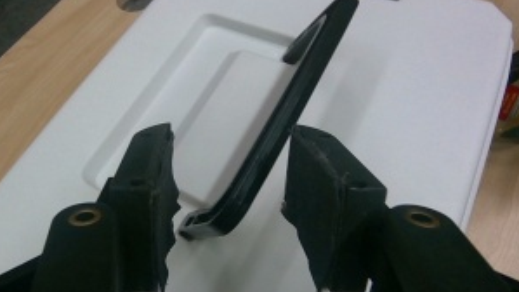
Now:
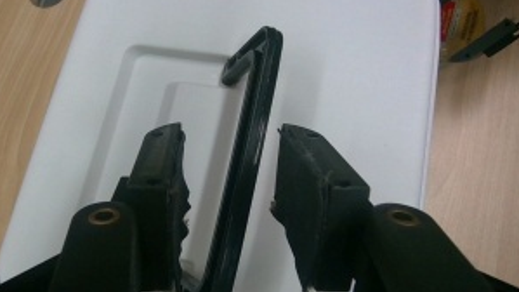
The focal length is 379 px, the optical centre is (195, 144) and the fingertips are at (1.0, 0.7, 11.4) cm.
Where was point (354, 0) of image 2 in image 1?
[428, 19]
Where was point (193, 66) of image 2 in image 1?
[259, 44]
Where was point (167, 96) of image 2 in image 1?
[225, 63]
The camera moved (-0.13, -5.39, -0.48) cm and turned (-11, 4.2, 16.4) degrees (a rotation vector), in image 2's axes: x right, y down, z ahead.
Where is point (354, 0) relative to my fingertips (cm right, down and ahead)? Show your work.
Same point in image 1: (428, 19)
Lens distortion: small
Corrected for the turn = (428, 19) rotated by (11, -4.2, -16.4) degrees = (356, -124)
Parallax in y = -124 - 0 = -124 px
Pixels from centre = -124 - 144 = -268 px
Depth = (focal length · move down - pixels from centre · move ahead) / parallax = (379 · (-5.39) - (-268) · (-0.48)) / (-124) = (-2042.81 - 128.64) / (-124) = -2171.45 / (-124) = 17.5 cm
Right of the camera = (x - centre x) · depth / focal length = (354 - 195) · 17.5 / 379 = 7.3 cm
Down from the camera = (y - centre y) · depth / focal length = (0 - 144) · 17.5 / 379 = -6.6 cm
From the fingertips = (right, down, depth) - fingertips = (7.3, -6.6, 17.5) - (1.0, 0.7, 11.4) = (6.3, -7.3, 6.1) cm
Between the fingers? no
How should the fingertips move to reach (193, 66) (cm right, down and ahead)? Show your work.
Same point in image 1: (259, 44)
Lens distortion: small
Corrected for the turn = (259, 44) rotated by (11, -4.2, -16.4) degrees = (191, -48)
Parallax in y = -48 - 66 = -114 px
Pixels from centre = -48 - 144 = -192 px
Depth = (focal length · move down - pixels from centre · move ahead) / parallax = (379 · (-5.39) - (-192) · (-0.48)) / (-114) = (-2042.81 - 92.16) / (-114) = -2134.97 / (-114) = 18.7 cm
Right of the camera = (x - centre x) · depth / focal length = (193 - 195) · 18.7 / 379 = -0.1 cm
Down from the camera = (y - centre y) · depth / focal length = (66 - 144) · 18.7 / 379 = -3.8 cm
From the fingertips = (right, down, depth) - fingertips = (-0.1, -3.8, 18.7) - (1.0, 0.7, 11.4) = (-1.1, -4.5, 7.3) cm
Between the fingers? no
